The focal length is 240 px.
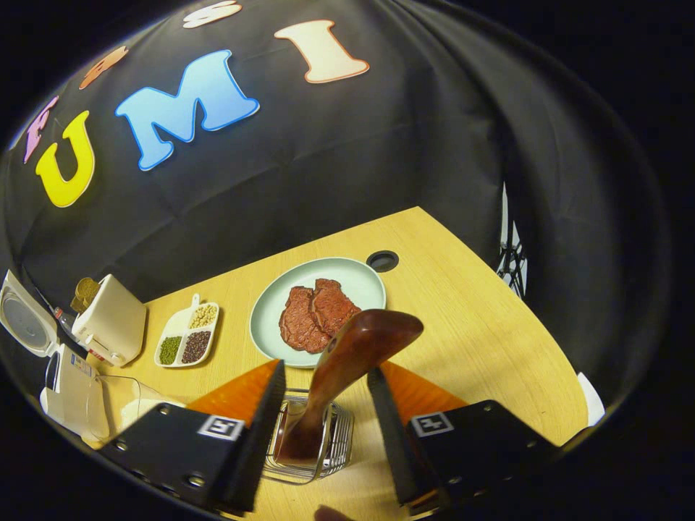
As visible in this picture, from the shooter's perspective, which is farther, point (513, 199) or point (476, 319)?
point (513, 199)

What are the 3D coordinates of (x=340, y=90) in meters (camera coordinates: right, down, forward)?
(-0.001, -0.436, 0.391)

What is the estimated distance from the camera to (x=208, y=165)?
1.405 feet

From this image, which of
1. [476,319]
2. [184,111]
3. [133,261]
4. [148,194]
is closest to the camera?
[476,319]

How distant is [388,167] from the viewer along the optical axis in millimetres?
511

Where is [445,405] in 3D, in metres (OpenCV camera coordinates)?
(0.048, 0.075, 0.081)

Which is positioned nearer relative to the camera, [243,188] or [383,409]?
[383,409]

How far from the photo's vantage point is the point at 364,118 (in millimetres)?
436

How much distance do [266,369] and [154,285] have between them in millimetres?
671

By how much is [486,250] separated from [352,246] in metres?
0.454

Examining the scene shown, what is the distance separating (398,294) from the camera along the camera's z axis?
316 millimetres

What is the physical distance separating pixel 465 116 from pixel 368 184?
32.9 centimetres

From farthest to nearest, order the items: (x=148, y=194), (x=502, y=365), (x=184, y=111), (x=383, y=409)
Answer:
1. (x=148, y=194)
2. (x=184, y=111)
3. (x=502, y=365)
4. (x=383, y=409)

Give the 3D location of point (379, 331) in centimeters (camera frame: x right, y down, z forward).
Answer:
(1.3, 3.2, 8.7)

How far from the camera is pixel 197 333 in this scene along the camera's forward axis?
325 millimetres

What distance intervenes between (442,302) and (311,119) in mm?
483

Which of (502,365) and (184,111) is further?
(184,111)

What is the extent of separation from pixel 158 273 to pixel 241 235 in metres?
0.305

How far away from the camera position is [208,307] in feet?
1.239

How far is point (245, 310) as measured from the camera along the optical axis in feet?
1.199

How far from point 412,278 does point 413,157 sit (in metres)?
0.361

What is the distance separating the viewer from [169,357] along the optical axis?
11.31 inches

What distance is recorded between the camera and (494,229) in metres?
0.573
